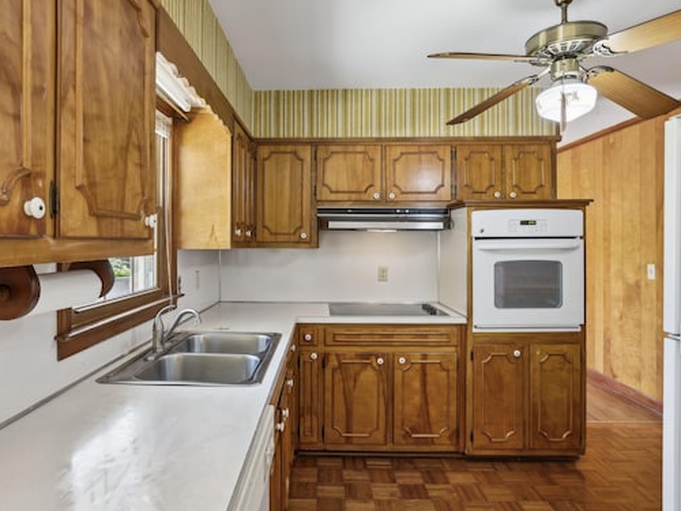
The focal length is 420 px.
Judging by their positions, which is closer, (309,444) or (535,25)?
(535,25)

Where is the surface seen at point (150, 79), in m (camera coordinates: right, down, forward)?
(-0.53, -0.49, 1.11)

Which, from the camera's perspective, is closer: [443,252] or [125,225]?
[125,225]

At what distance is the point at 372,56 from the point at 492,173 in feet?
3.89

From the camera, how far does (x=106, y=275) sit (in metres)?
1.17

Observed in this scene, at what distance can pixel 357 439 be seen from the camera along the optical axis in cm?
268

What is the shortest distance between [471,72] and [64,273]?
2630 millimetres

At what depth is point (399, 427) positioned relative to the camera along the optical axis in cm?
270

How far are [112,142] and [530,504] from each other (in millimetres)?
2599

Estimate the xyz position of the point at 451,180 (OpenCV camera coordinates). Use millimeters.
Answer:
(773, -530, 3005)

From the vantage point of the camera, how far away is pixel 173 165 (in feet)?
7.35

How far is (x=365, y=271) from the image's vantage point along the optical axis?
3288mm

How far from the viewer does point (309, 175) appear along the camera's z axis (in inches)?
116

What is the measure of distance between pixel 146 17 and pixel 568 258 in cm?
257

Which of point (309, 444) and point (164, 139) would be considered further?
point (309, 444)

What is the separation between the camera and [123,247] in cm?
99

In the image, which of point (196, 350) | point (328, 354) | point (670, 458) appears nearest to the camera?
point (670, 458)

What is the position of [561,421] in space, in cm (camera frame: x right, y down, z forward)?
(136, 103, 271)

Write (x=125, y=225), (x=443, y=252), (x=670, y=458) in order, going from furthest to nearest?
(x=443, y=252) > (x=670, y=458) > (x=125, y=225)

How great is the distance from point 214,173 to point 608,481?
9.42 ft

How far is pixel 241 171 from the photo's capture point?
253cm

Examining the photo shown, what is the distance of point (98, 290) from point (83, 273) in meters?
0.07

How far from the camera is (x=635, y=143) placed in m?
3.77
